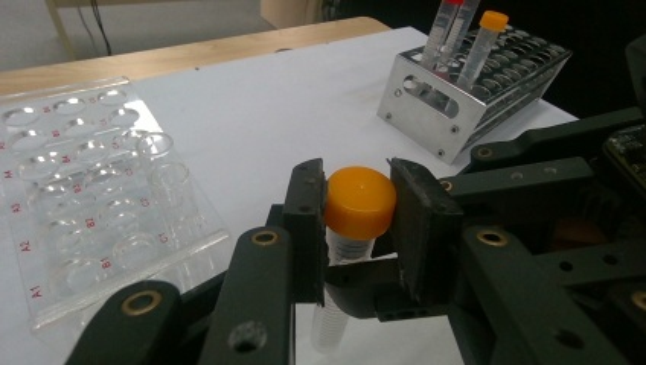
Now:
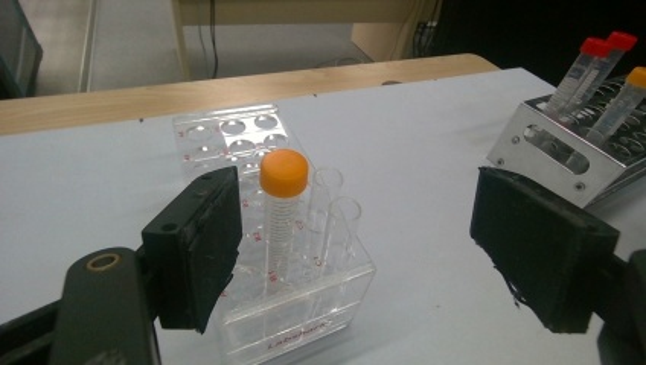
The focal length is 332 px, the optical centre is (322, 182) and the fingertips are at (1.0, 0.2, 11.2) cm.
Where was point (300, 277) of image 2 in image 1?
[142, 258]
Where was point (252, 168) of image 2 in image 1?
[87, 147]
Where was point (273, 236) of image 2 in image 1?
[105, 218]
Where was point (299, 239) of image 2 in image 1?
[144, 217]
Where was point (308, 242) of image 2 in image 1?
[156, 219]
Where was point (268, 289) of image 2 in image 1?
[99, 278]
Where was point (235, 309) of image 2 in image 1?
[50, 308]
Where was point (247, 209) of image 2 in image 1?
[80, 193]
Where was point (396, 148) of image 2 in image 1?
[286, 114]
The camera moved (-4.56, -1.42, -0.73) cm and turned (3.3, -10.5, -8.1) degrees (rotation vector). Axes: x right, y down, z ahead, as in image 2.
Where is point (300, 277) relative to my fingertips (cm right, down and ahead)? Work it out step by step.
Same point in image 1: (142, 258)
Lens distortion: small
Without the rotation = (142, 258) rotated by (-3.3, 10.5, 8.1) degrees = (203, 251)
Shift in x = 203 - 300 = -97 px
Pixels from centre = 203 - 322 = -119 px
Depth = (focal length * move right - pixels from centre * move ahead) / shift = (332 * (-4.56) - (-119) * (-0.73)) / (-97) = (-1513.92 - 86.87) / (-97) = -1600.79 / (-97) = 16.5 cm
Right of the camera = (x - centre x) * depth / focal length = (300 - 322) * 16.5 / 332 = -1.1 cm
Down from the camera = (y - centre y) * depth / focal length = (277 - 182) * 16.5 / 332 = 4.7 cm
Offset = (right, down, depth) - fingertips = (-1.1, 4.7, 16.5) - (1.0, 0.2, 11.2) = (-2.1, 4.5, 5.3) cm
Between the fingers? no
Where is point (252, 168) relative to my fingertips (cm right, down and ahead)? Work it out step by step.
Same point in image 1: (87, 147)
Lens distortion: small
Without the rotation = (87, 147) rotated by (-3.3, 10.5, 8.1) degrees = (175, 143)
Shift in x = 175 - 252 = -77 px
Pixels from centre = 175 - 322 = -147 px
Depth = (focal length * move right - pixels from centre * move ahead) / shift = (332 * (-4.56) - (-147) * (-0.73)) / (-77) = (-1513.92 - 107.31) / (-77) = -1621.23 / (-77) = 21.1 cm
Right of the camera = (x - centre x) * depth / focal length = (252 - 322) * 21.1 / 332 = -4.4 cm
Down from the camera = (y - centre y) * depth / focal length = (168 - 182) * 21.1 / 332 = -0.9 cm
Offset = (right, down, depth) - fingertips = (-4.4, -0.9, 21.1) - (1.0, 0.2, 11.2) = (-5.4, -1.1, 9.9) cm
Between the fingers? no
